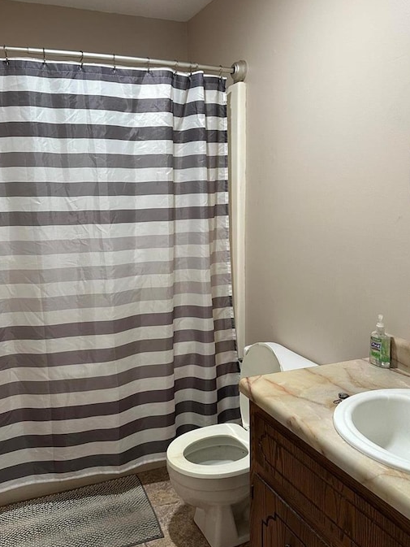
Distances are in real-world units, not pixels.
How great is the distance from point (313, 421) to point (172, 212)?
4.47 ft

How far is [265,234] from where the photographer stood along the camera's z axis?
227 centimetres

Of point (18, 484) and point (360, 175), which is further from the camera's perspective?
point (18, 484)

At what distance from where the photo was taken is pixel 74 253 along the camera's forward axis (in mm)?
2182

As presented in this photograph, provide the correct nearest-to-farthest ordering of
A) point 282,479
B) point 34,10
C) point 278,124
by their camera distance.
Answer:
1. point 282,479
2. point 278,124
3. point 34,10

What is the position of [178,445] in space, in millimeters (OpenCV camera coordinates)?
(-116, 735, 2057)

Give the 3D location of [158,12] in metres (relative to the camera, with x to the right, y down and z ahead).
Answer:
(-0.27, -1.51, 2.71)

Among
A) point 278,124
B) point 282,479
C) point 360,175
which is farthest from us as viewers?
point 278,124

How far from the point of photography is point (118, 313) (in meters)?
2.30

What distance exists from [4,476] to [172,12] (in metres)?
2.62

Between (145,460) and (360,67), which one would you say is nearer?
(360,67)

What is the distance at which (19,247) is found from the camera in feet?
6.88

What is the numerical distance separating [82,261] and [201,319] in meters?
0.67

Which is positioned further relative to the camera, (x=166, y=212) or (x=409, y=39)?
(x=166, y=212)

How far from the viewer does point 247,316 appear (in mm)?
2510

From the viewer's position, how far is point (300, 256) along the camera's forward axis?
2.01 meters

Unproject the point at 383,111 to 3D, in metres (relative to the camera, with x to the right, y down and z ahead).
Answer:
(0.58, -0.53, 1.55)

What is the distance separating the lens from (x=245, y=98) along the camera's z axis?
2341mm

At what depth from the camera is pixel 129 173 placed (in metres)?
2.23

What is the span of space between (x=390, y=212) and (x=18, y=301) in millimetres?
1589

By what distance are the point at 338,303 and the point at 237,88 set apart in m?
1.20

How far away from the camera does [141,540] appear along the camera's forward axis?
2.06 metres

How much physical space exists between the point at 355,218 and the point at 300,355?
66cm
